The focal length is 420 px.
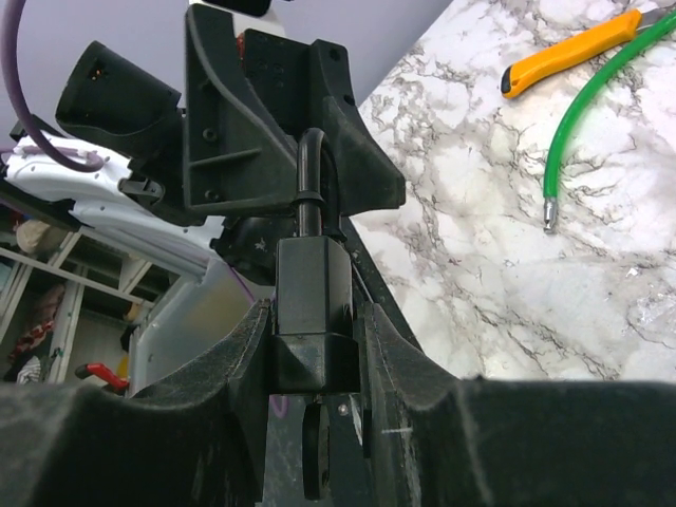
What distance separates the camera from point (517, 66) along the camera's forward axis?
0.43 m

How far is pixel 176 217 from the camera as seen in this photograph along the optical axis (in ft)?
1.15

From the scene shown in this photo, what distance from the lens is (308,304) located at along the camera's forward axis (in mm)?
121

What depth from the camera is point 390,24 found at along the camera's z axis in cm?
65.7

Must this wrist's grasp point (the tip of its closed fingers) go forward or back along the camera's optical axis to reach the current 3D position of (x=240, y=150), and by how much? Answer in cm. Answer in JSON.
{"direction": "forward", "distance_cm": 3.4}

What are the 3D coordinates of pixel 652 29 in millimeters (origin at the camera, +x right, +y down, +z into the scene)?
(271, -198, 357)

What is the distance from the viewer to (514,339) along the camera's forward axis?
0.34 metres

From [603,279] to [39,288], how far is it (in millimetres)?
3097

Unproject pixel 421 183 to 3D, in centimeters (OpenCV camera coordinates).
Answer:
(9.7, -8.8, 49.6)

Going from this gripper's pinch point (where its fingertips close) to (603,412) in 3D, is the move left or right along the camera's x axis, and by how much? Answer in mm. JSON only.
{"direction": "right", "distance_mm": 27}

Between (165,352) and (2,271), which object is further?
(2,271)

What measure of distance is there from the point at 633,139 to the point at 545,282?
0.456ft

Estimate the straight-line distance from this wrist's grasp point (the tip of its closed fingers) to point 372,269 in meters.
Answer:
0.35

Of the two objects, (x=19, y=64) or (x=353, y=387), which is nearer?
(x=353, y=387)

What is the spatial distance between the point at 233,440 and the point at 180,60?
64.8 cm

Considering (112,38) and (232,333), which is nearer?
(232,333)

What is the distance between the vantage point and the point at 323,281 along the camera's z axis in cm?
12.3

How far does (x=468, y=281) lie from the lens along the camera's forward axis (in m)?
0.40

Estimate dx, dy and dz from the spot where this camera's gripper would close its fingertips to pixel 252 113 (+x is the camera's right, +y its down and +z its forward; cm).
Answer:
(-3.1, -7.9, 2.3)

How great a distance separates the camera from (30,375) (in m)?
2.15

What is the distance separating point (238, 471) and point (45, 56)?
2.224ft

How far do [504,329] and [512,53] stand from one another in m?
0.33

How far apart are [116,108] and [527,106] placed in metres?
0.38

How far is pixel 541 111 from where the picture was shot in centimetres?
41.6

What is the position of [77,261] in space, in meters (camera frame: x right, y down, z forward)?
(-1.611, 0.030, 2.504)

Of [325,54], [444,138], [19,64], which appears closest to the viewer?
[325,54]

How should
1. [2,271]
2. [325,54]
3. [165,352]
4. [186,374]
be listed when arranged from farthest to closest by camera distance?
[2,271]
[165,352]
[325,54]
[186,374]
